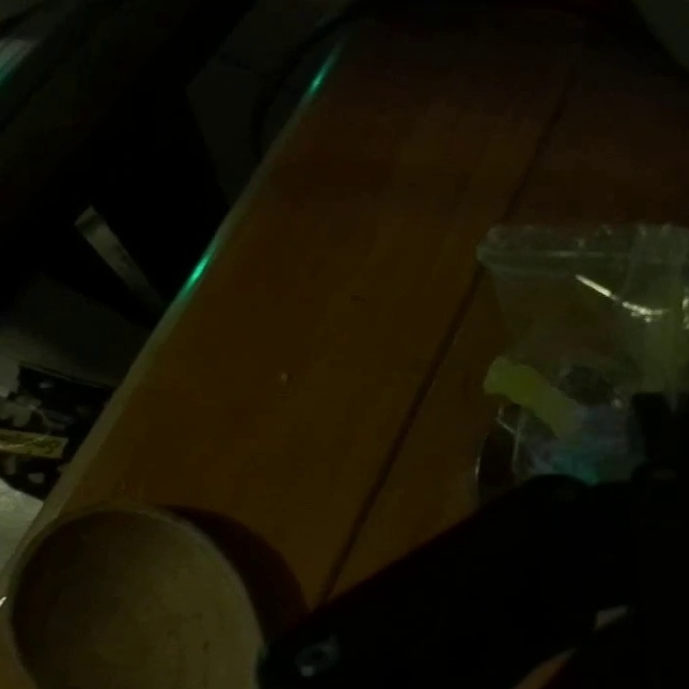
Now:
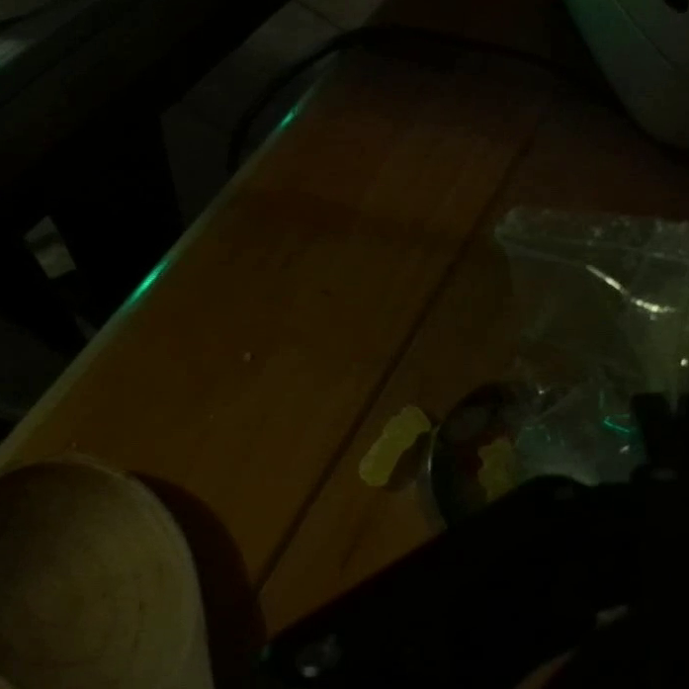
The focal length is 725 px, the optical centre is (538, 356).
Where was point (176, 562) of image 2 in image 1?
[234, 600]
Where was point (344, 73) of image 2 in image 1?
[355, 49]
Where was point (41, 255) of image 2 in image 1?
[89, 236]
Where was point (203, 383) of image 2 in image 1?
[242, 408]
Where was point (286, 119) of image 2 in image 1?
[298, 109]
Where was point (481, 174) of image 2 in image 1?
[512, 146]
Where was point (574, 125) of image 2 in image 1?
[610, 76]
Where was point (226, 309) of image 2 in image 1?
[258, 328]
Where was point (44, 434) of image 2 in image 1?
[94, 477]
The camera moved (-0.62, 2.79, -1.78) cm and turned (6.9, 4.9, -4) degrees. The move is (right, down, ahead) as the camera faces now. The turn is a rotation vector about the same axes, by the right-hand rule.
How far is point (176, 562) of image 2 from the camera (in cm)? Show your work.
Same point in image 1: (234, 600)
Lens distortion: small
Corrected for the turn = (234, 600) rotated by (-6.9, -4.9, 4) degrees = (119, 688)
Parallax in y = 688 - 562 = 126 px
Pixels from centre = 688 - 356 = 332 px
Depth = (focal length * move down - pixels from centre * move ahead) / parallax = (725 * 2.79 - 332 * (-1.78)) / 126 = (2022.75 - (-590.96)) / 126 = 2613.71 / 126 = 20.7 cm
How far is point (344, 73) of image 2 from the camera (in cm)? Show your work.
Same point in image 1: (355, 49)
Lens distortion: small
Corrected for the turn = (355, 49) rotated by (-6.9, -4.9, 4) degrees = (316, 128)
Parallax in y = 128 - 73 = 55 px
Pixels from centre = 128 - 356 = -228 px
Depth = (focal length * move down - pixels from centre * move ahead) / parallax = (725 * 2.79 - (-228) * (-1.78)) / 55 = (2022.75 - 405.84) / 55 = 1616.91 / 55 = 29.4 cm
